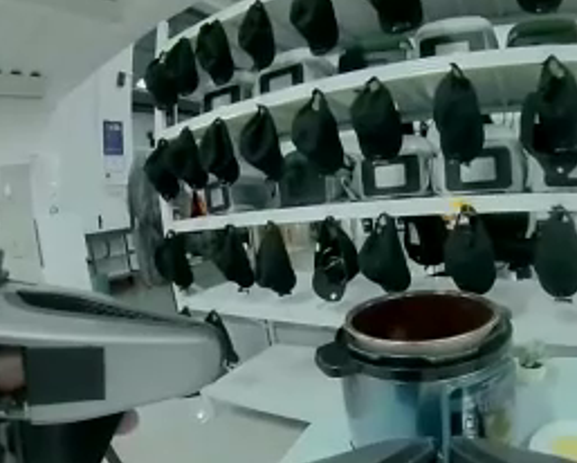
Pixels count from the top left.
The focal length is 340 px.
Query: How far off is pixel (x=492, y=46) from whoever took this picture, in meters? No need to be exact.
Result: 0.95 meters.
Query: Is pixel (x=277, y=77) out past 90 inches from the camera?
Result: No.
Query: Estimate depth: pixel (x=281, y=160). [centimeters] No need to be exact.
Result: 129 centimeters.
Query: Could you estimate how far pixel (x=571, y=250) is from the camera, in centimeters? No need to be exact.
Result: 65 centimeters.
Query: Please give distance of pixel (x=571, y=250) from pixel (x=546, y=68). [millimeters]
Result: 506 millimeters.
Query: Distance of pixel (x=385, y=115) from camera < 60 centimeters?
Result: No.
